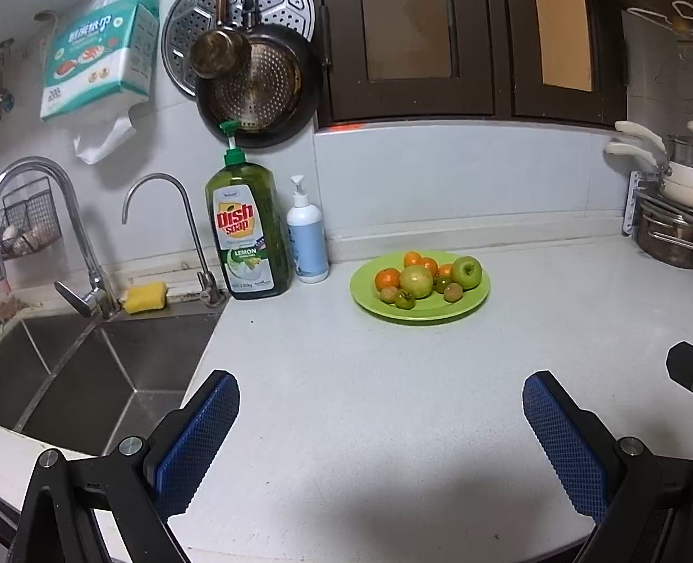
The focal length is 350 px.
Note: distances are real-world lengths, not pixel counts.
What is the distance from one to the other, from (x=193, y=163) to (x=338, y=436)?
1.783 feet

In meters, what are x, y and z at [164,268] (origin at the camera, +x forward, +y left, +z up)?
(0.679, 0.399, 0.026)

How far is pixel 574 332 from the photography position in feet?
1.29

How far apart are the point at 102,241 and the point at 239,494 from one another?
2.207 feet

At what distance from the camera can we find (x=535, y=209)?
642 mm

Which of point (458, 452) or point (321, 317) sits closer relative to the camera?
point (458, 452)

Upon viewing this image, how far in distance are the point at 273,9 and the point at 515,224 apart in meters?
0.63

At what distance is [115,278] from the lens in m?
0.69

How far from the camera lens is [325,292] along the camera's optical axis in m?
0.57

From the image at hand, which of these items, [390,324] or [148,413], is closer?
[390,324]

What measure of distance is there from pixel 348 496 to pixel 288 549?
0.240 feet

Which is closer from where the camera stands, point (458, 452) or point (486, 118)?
point (458, 452)

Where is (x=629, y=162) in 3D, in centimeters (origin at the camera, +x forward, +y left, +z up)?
(57.8, -66.6, 28.5)

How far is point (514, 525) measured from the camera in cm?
20.1

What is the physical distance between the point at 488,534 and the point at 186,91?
753 millimetres

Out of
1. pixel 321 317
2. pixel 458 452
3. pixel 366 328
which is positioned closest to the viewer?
pixel 458 452

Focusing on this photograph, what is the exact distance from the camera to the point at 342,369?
0.41m

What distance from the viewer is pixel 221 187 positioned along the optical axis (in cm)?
48.8

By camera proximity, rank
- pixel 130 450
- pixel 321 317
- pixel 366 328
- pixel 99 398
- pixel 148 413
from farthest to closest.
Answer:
1. pixel 148 413
2. pixel 99 398
3. pixel 321 317
4. pixel 366 328
5. pixel 130 450

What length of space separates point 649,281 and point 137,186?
35.65 inches

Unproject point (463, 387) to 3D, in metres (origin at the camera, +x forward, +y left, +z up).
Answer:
(0.351, -0.126, -0.118)

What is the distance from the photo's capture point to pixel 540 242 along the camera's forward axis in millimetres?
653

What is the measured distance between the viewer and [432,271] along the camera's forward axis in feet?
1.75
